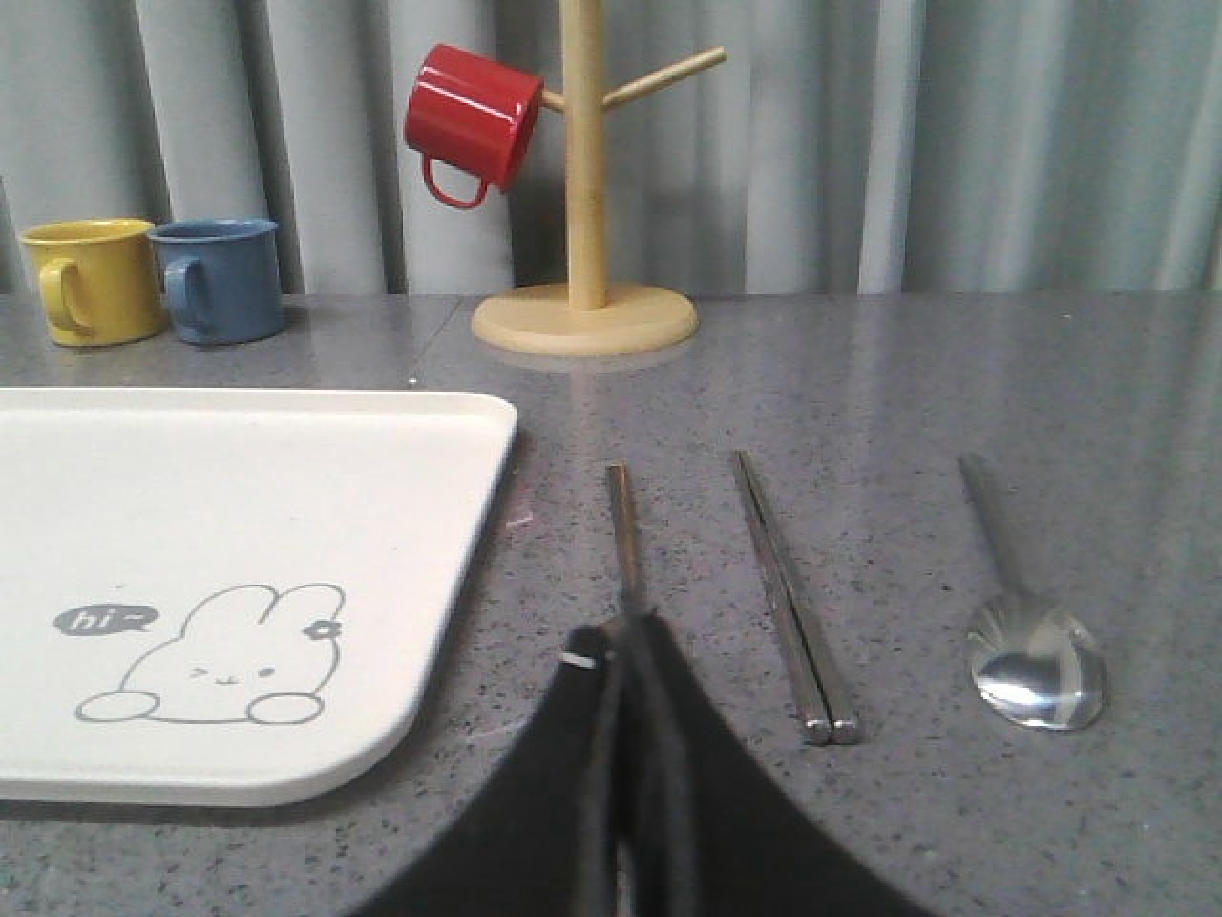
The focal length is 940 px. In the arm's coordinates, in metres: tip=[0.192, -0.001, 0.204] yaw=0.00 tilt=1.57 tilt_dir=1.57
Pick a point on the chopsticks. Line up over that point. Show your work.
Chopsticks: at (787, 598)
Going straight down, the gripper lands: below the picture
Offset right in the picture ≈ 0.051 m
Offset up in the picture ≈ 0.170 m
Picture right, in the arm's axes = (cos(yaw), sin(yaw)) = (cos(0.00), sin(0.00)) = (1.000, 0.000)
Picture up, in the arm's axes = (-sin(yaw), cos(yaw)) = (0.000, 1.000)
Move = offset right × picture right + offset up × picture up = 0.051 × (1.000, 0.000) + 0.170 × (0.000, 1.000) = (0.051, 0.170) m
Target = tip + move = (0.192, -0.001) + (0.051, 0.170) = (0.243, 0.169) m
Distance to move = √(0.051² + 0.170²) = 0.177 m
Lined up before moving (within 0.02 m)? 0.177 ≥ 0.02, so no
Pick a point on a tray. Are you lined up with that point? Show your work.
Tray: at (230, 554)
Going straight down, the gripper lands: below the picture
Offset right in the picture ≈ -0.142 m
Offset up in the picture ≈ 0.204 m
Picture right, in the arm's axes = (cos(yaw), sin(yaw)) = (cos(0.00), sin(0.00)) = (1.000, 0.000)
Picture up, in the arm's axes = (-sin(yaw), cos(yaw)) = (0.000, 1.000)
Move = offset right × picture right + offset up × picture up = -0.142 × (1.000, 0.000) + 0.204 × (0.000, 1.000) = (-0.142, 0.204) m
Target = tip + move = (0.192, -0.001) + (-0.142, 0.204) = (0.050, 0.203) m
Distance to move = √((-0.142)² + 0.204²) = 0.249 m
Lined up (within 0.02 m)? 0.249 ≥ 0.02, so no
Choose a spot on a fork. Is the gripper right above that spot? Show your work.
Fork: at (623, 535)
Going straight down, the gripper lands: below the picture
Offset right in the picture ≈ -0.001 m
Offset up in the picture ≈ 0.217 m
Picture right, in the arm's axes = (cos(yaw), sin(yaw)) = (cos(0.00), sin(0.00)) = (1.000, 0.000)
Picture up, in the arm's axes = (-sin(yaw), cos(yaw)) = (0.000, 1.000)
Move = offset right × picture right + offset up × picture up = -0.001 × (1.000, 0.000) + 0.217 × (0.000, 1.000) = (-0.001, 0.217) m
Target = tip + move = (0.192, -0.001) + (-0.001, 0.217) = (0.191, 0.216) m
Distance to move = √((-0.001)² + 0.217²) = 0.217 m
Lined up (within 0.02 m)? 0.217 ≥ 0.02, so no
